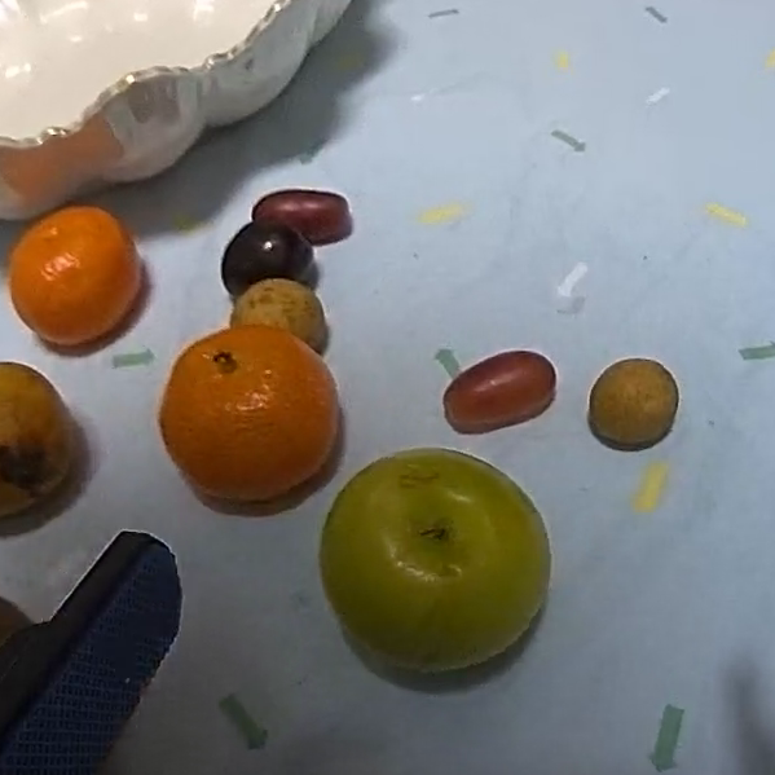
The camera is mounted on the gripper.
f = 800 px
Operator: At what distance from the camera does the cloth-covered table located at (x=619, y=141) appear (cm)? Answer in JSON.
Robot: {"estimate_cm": 29.4}
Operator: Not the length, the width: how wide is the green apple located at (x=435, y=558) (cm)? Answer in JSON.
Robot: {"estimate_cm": 4.6}
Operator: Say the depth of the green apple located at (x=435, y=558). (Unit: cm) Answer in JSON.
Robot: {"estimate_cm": 14.6}
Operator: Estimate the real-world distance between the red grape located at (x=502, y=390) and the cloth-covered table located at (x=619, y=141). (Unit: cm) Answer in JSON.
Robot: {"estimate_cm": 12.9}
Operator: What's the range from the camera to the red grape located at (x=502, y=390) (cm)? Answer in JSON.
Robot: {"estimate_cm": 20.7}
